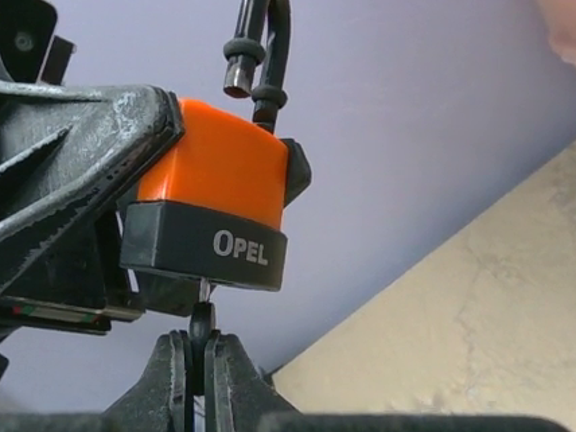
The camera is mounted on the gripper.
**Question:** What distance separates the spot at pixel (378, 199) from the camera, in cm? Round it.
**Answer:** 70 centimetres

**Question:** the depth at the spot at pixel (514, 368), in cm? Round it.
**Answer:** 54 centimetres

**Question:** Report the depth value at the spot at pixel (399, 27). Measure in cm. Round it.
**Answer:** 62 centimetres

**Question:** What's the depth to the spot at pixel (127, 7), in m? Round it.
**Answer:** 0.57 metres

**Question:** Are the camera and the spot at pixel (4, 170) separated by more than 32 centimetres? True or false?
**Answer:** false

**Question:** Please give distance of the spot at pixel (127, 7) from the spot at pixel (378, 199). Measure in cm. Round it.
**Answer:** 35 centimetres

